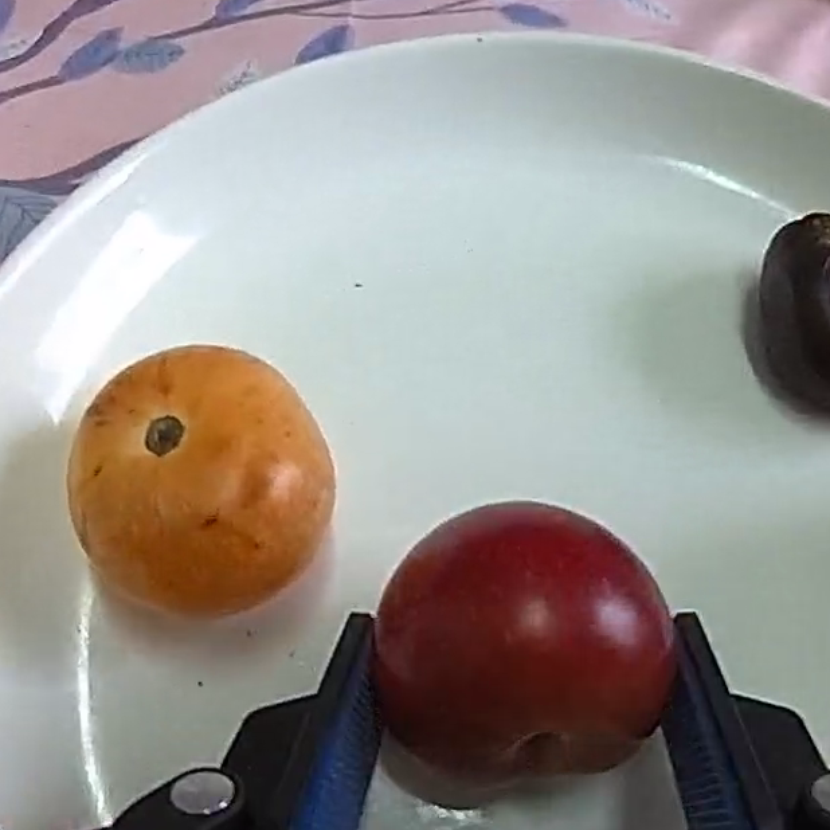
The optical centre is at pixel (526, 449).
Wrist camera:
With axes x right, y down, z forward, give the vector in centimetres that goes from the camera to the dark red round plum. (0.1, 2.4, 9.9)
